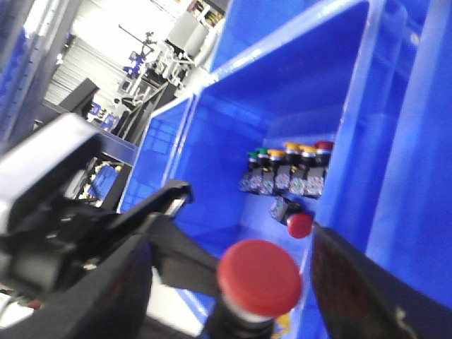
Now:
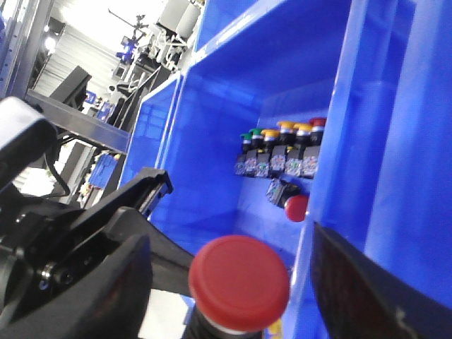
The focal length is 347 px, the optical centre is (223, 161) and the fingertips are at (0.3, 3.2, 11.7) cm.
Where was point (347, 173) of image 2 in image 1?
[351, 194]
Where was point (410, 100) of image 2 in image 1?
[409, 132]
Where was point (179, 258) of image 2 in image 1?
[203, 258]
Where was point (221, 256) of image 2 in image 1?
[246, 255]
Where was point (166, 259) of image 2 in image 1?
[192, 259]
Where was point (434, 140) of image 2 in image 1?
[428, 165]
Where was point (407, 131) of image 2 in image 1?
[405, 157]
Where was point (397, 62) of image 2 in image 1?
[398, 97]
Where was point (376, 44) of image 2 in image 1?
[381, 80]
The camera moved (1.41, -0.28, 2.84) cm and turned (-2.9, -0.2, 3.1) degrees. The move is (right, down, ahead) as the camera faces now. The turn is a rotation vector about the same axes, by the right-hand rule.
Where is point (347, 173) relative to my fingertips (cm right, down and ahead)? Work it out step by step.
Same point in image 1: (351, 194)
Lens distortion: small
With the camera's turn undone = (351, 194) rotated by (2.9, 0.2, -3.1) degrees = (353, 169)
Disparity in x = 353 - 347 = 6 px, too small to triangulate
Estimated depth ≈ 22.0 cm
Right of the camera = (x - centre x) * depth / focal length = (347 - 223) * 22.0 / 347 = 7.9 cm
Down from the camera = (y - centre y) * depth / focal length = (173 - 161) * 22.0 / 347 = 0.8 cm
Offset = (right, down, depth) - fingertips = (7.9, 0.8, 22.0) - (0.3, 3.2, 11.7) = (7.6, -2.4, 10.3) cm
Between the fingers? no
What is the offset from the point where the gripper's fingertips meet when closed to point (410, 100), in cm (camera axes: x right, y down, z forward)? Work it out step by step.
Same point in image 1: (409, 132)
Lens distortion: small
With the camera's turn undone = (409, 132) rotated by (2.9, 0.2, -3.1) degrees = (409, 104)
Disparity in y = 104 - 100 = 4 px, too small to triangulate
Estimated depth ≈ 17.5 cm
Right of the camera ≈ 9.3 cm
Down from the camera ≈ -3.0 cm
Offset = (right, down, depth) - fingertips = (9.3, -3.0, 17.5) - (0.3, 3.2, 11.7) = (9.0, -6.2, 5.8) cm
Between the fingers? no
